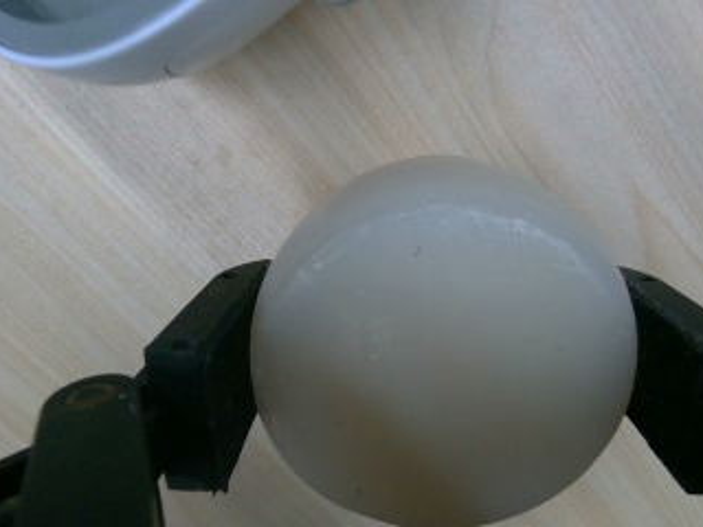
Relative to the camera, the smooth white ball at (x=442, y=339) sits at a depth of 7 centimeters.
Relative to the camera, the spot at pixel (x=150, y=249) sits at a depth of 15 centimeters.
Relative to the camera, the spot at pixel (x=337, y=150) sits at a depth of 14 centimeters.
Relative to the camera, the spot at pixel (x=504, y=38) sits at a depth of 13 centimeters.
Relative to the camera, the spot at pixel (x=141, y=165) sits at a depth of 15 centimeters.
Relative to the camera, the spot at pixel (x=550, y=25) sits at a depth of 13 centimeters.
